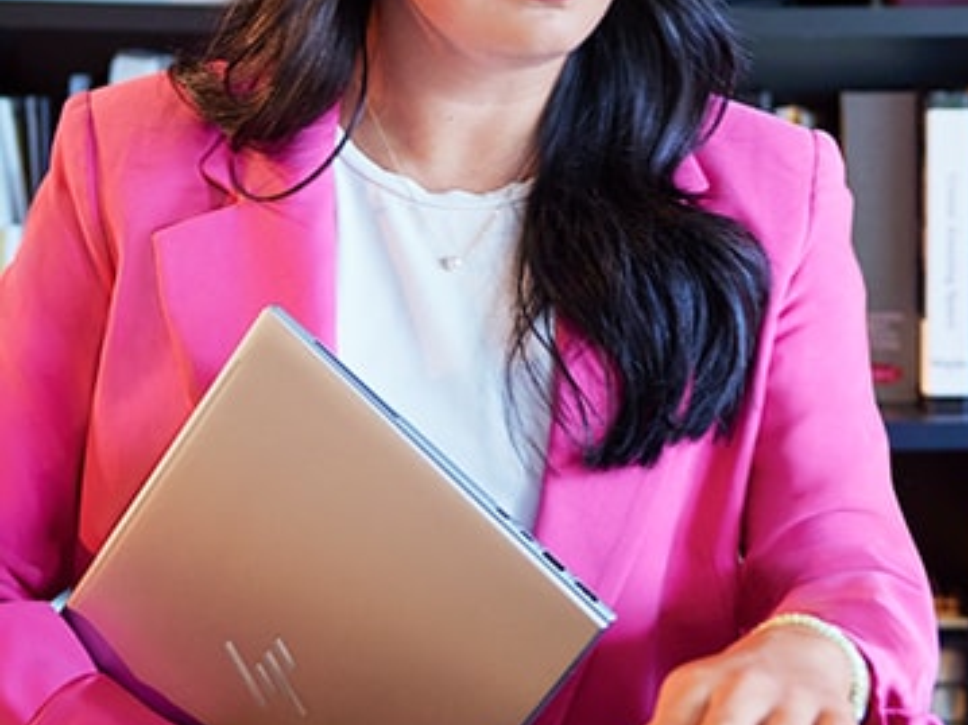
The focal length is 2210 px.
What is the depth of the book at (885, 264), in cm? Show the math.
Edges: (883, 92), (883, 405)
Real size ≈ 34.2 cm
Size in pixels = 405 - 92 = 313 px
Distance from the camera = focal length · real size / size in pixels = 2210 · 34.2 / 313 = 241.5 cm
